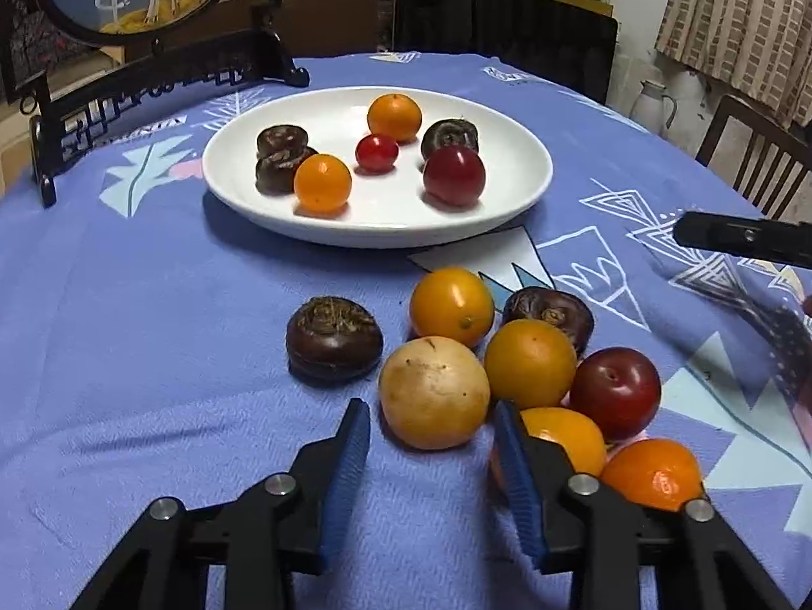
(1) In the OpenGL convention, where the camera looks down the negative z axis, which object has the more negative z value, the white kettle or the pale yellow fruit at pixel <435, 391>?
Solution: the white kettle
(2) Would a student be correct in claiming the camera is closer to the dark brown fruit at pixel <335, 340> than to the white kettle?
Solution: yes
(3) In a coordinate system for this image where y increases upward, would the white kettle get a lower y value than the pale yellow fruit at pixel <435, 391>?
Solution: no
(4) If a pan meant to centre the red plum went the wrong way, which edge of the view would the red plum drift toward, left or right?
Solution: right
(5) Which way should a virtual pan shift the view, right or left, so that the white kettle drifts toward the centre?
Solution: right
